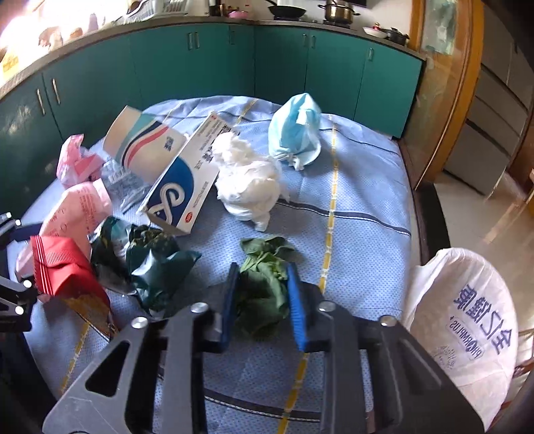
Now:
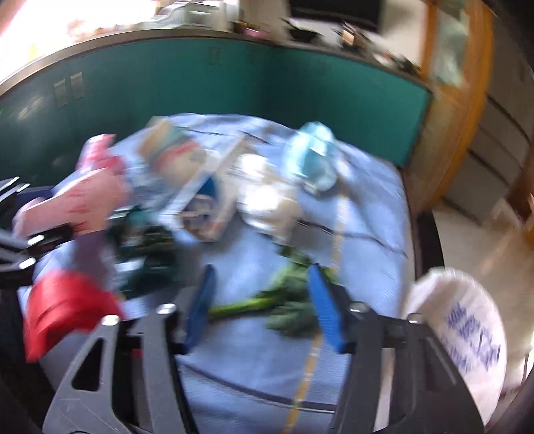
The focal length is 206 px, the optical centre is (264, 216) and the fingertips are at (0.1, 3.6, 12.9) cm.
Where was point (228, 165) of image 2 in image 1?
[200, 147]
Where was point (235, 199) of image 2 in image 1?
[211, 185]
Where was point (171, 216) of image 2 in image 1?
[139, 212]
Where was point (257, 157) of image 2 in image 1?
[228, 135]
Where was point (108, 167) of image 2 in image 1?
[83, 168]
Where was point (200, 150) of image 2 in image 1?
[178, 136]
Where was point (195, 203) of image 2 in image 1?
[162, 194]
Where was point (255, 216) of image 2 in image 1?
[230, 201]
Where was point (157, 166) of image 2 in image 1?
[128, 159]
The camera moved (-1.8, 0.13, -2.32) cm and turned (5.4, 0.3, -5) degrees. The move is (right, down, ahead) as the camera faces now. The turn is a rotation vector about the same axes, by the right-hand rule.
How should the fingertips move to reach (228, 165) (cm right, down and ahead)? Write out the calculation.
Match in image 1: (200, 147)
Lens distortion: too large to triangulate
Depth by eye ~ 20.2 cm
Right of the camera ~ -3.7 cm
Down from the camera ~ -5.2 cm
From the fingertips = (right, down, depth) - fingertips = (-3.7, -5.2, 20.2) - (0.1, 3.6, 12.9) = (-3.8, -8.8, 7.3) cm
Between the fingers? no
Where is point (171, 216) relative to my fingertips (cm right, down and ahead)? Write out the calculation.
Match in image 1: (139, 212)
Lens distortion: too large to triangulate
Depth by eye ~ 15.2 cm
Right of the camera ~ -7.4 cm
Down from the camera ~ 0.0 cm
From the fingertips = (right, down, depth) - fingertips = (-7.4, 0.0, 15.2) - (0.1, 3.6, 12.9) = (-7.5, -3.6, 2.3) cm
Between the fingers? no
